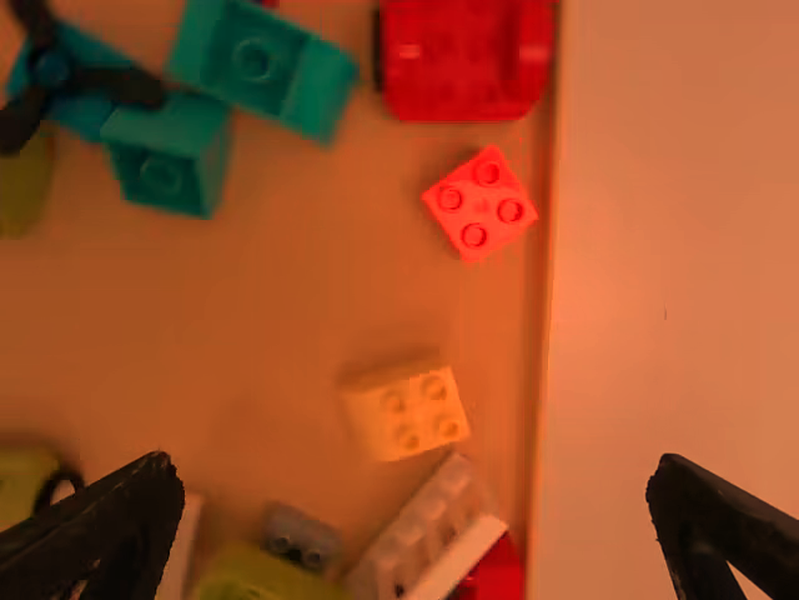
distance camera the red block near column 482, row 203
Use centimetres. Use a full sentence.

The image puts the red block near column 482, row 203 at a depth of 18.1 centimetres.

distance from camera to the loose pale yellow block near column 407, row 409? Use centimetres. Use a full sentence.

From the viewpoint of this photo, the loose pale yellow block near column 407, row 409 is 19.5 centimetres away.

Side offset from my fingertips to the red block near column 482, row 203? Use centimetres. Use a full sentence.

The lateral shift required before the jaws line up with the red block near column 482, row 203 is 2.6 centimetres to the right.

